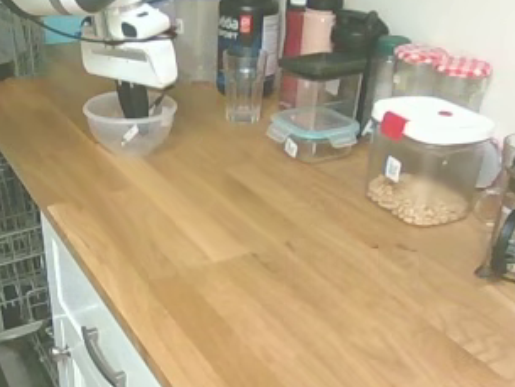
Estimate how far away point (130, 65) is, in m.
1.058
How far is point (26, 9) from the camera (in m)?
0.975
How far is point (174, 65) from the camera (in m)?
1.031
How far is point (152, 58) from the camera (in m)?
1.005
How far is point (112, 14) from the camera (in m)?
1.006
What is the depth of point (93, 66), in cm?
113.0
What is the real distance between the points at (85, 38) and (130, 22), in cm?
14.6
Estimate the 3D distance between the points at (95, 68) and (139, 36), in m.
0.163
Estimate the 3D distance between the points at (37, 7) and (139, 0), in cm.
15.9
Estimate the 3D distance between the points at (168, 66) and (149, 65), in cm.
3.0
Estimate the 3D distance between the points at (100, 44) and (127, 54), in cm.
6.6
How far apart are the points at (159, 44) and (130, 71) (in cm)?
8.2
